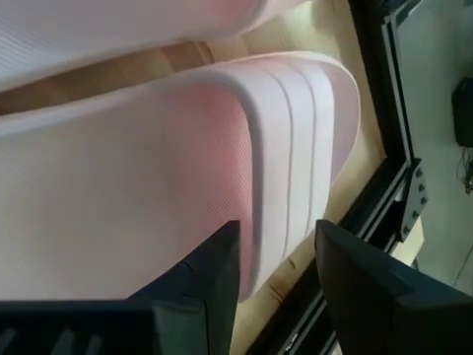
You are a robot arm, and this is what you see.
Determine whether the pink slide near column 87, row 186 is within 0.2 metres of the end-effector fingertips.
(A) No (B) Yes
(B)
